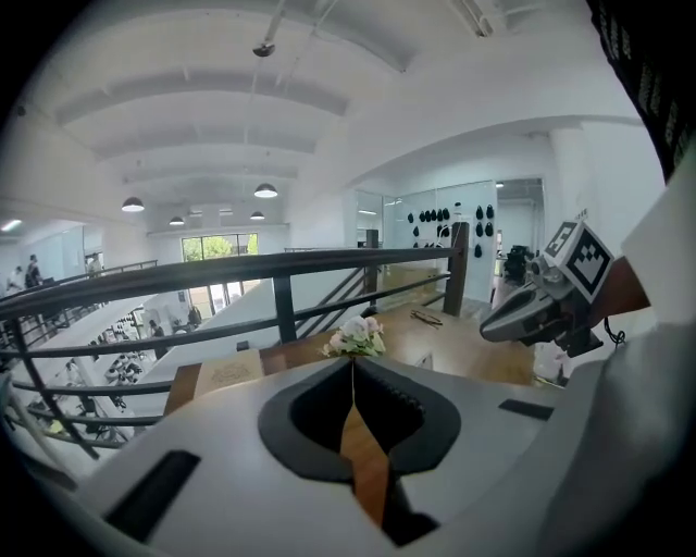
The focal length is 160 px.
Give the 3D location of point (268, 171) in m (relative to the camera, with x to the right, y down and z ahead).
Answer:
(-2.442, -3.156, 4.121)

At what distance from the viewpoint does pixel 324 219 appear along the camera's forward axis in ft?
13.149

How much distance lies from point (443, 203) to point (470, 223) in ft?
2.505

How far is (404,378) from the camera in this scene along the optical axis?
0.262 ft

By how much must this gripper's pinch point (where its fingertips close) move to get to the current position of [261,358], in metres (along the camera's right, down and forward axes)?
(-0.268, 0.186, 0.311)

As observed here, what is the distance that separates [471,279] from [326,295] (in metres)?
2.942

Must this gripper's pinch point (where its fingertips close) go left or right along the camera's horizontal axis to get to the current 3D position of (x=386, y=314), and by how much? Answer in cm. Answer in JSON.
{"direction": "right", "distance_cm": 15.5}

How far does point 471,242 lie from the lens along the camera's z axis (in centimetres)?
287.1

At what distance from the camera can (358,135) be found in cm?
227.6

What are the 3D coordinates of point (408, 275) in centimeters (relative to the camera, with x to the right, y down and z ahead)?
(137.5, -3.0, 376.6)

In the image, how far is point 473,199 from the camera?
2.672 metres

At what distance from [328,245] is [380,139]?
2569mm

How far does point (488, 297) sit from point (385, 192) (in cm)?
343.6

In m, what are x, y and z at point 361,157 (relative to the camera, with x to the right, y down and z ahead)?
(0.187, -1.952, 2.332)

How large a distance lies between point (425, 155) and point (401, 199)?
251.8 cm

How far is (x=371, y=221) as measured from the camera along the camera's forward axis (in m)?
4.278

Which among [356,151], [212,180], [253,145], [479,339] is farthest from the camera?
[212,180]

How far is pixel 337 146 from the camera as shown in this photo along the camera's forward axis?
2.790 meters

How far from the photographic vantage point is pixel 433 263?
3.335m

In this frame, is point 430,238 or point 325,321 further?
point 430,238

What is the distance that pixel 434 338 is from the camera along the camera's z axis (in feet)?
1.679

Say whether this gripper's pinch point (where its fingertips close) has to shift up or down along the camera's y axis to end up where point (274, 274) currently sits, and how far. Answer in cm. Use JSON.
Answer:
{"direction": "up", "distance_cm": 6.1}

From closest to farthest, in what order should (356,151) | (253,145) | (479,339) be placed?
(479,339) < (356,151) < (253,145)

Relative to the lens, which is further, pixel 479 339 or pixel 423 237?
pixel 423 237

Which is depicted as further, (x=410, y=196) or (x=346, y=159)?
(x=410, y=196)

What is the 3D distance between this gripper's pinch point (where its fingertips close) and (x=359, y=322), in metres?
0.393

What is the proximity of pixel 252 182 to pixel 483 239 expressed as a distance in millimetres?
6593
